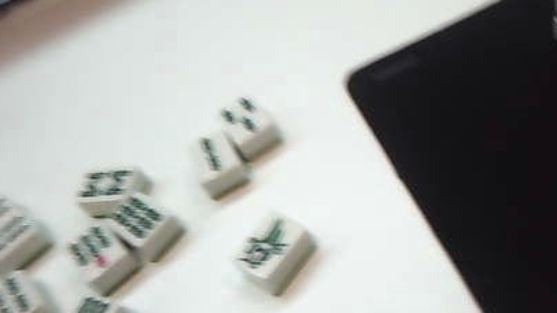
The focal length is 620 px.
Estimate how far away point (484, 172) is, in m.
0.396
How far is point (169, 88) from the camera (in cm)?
55.3
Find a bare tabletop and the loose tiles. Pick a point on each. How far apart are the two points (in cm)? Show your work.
Bare tabletop: at (346, 231), depth ≈ 40.3 cm
Loose tiles: at (98, 243), depth ≈ 43.0 cm
Difference across the image ≈ 17.1 cm
Depth difference = 43.0 − 40.3 = 2.7 cm
Distance = √(difference across the image² + depth difference²) = √(17.1² + 2.7²) = 17.3 cm
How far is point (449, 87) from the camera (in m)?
0.451
